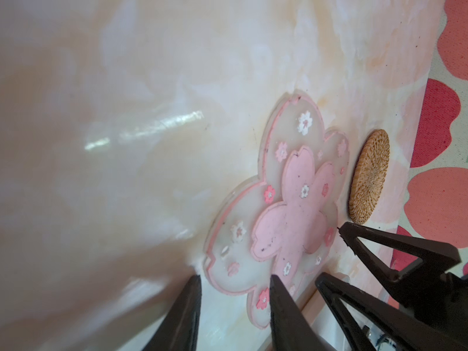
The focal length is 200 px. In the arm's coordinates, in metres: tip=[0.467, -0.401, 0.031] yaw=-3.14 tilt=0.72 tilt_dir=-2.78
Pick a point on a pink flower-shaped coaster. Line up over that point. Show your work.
Pink flower-shaped coaster: pixel (272, 232)
Spot straight below the gripper: (218, 270)
Error right in the picture ~ 0.042 m
Error up in the picture ~ 0.006 m
Picture right, in the arm's axes = (cos(yaw), sin(yaw)) = (cos(-3.14), sin(-3.14)) = (-1.000, -0.002)
Picture up, in the arm's axes = (-sin(yaw), cos(yaw)) = (0.002, -1.000)
Move = error right * picture right + error up * picture up = 0.042 * (-1.000, -0.002) + 0.006 * (0.002, -1.000) = (-0.042, -0.006) m
New position = tip + move = (0.467, -0.401) + (-0.042, -0.006) = (0.425, -0.407) m
Distance to move = sqrt((-0.042)**2 + (-0.006)**2) = 0.042 m
Lined up to begin with (within 0.02 m)? 0.042 >= 0.02, so no
